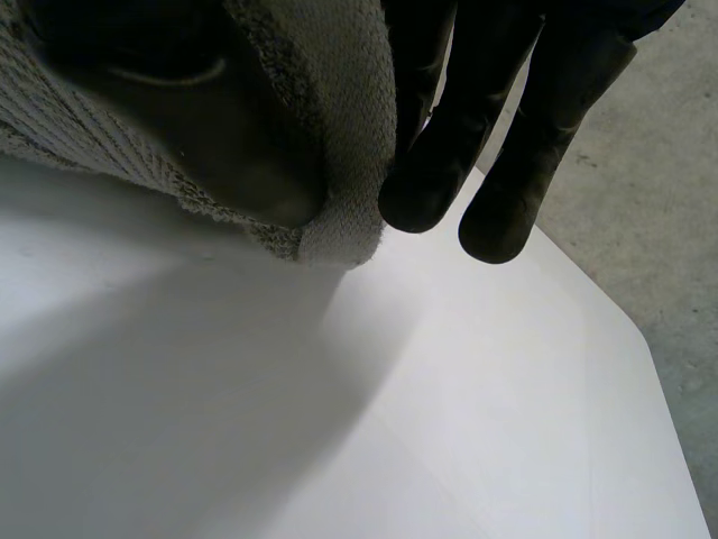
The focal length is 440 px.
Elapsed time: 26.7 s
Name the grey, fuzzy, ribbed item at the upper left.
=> A grey towel
What's the spatial distance between pixel (x=116, y=211) and the table at (x=337, y=426) in cm? Number only.
=> 11.6
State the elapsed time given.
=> 26.7 seconds
How much extra depth does pixel (x=625, y=177) have over the table at (x=337, y=426) in cm? Number only.
=> 42.2
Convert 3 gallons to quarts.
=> 12 quarts
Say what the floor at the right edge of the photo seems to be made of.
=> The floor seems to be made of concrete.
Are the camera and pixel (x=244, y=395) separated by more than 30cm? (yes/no)
=> No
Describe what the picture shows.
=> Black robotic fingers are gripping a grey towel over a smooth white tabletop, with a grey floor visible beyond its edge.
